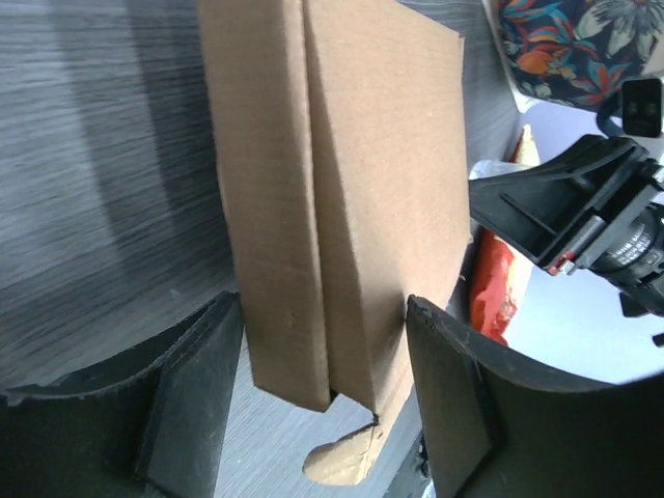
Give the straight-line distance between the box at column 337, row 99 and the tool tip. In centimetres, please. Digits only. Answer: 7.2
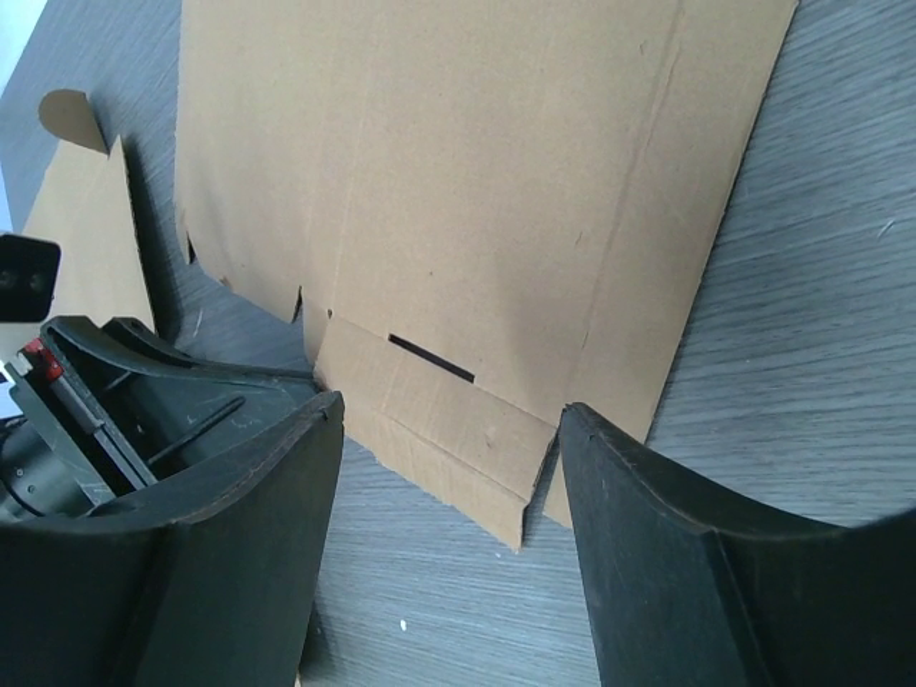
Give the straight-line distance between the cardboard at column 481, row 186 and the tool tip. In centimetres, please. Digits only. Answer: 10.5
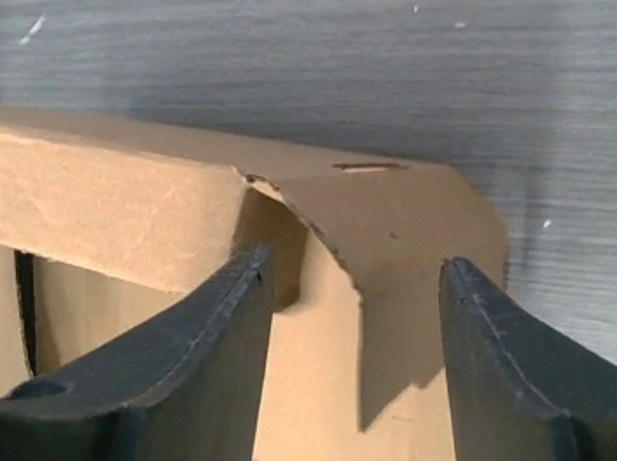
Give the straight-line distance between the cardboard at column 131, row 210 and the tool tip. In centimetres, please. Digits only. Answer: 5.5
